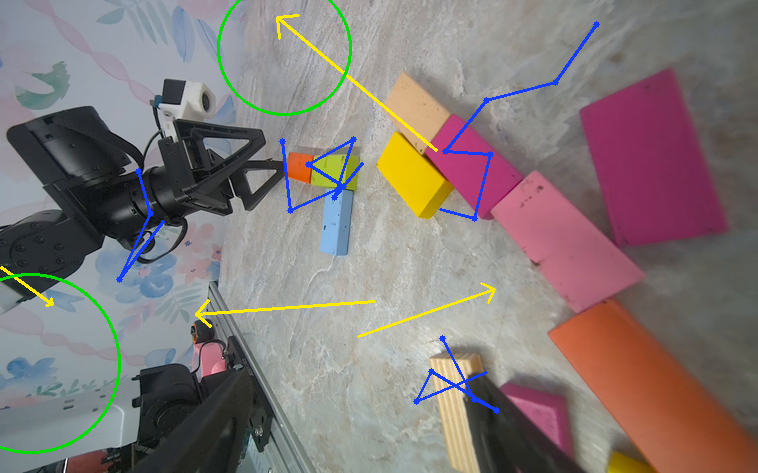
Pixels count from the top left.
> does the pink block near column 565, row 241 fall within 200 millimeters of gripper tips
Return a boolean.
true
